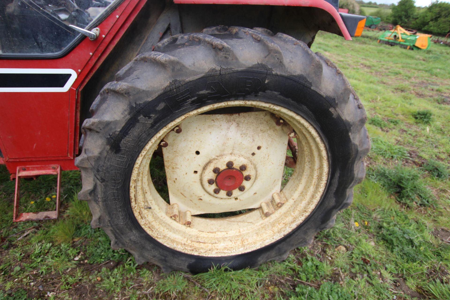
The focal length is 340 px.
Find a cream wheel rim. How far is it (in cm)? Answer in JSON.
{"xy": [239, 224], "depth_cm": 199.6}
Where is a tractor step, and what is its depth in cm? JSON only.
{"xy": [33, 175], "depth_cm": 182.3}
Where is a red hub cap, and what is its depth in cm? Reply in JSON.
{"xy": [229, 179], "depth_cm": 185.2}
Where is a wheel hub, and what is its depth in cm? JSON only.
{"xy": [224, 161], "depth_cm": 183.8}
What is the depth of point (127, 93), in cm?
135.4
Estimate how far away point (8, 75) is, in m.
1.515
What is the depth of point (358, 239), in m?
2.198
